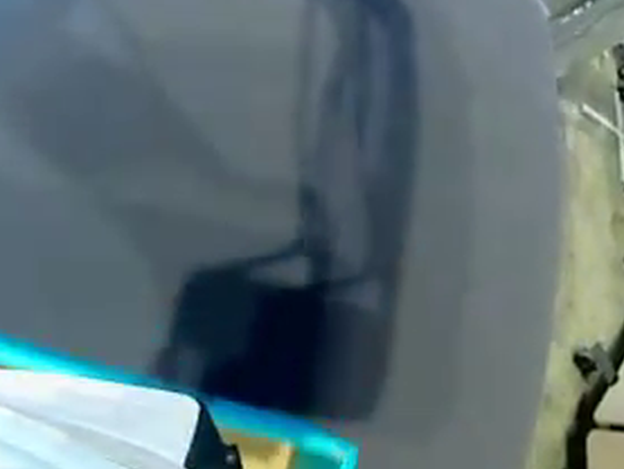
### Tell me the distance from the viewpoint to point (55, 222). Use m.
0.38 meters.

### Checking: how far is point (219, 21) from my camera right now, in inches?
19 inches.

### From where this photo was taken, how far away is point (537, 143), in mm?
519 millimeters.

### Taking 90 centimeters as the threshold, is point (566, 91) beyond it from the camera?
Yes.

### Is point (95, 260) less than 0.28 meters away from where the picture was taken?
No.

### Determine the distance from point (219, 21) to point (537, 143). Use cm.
38 centimeters.

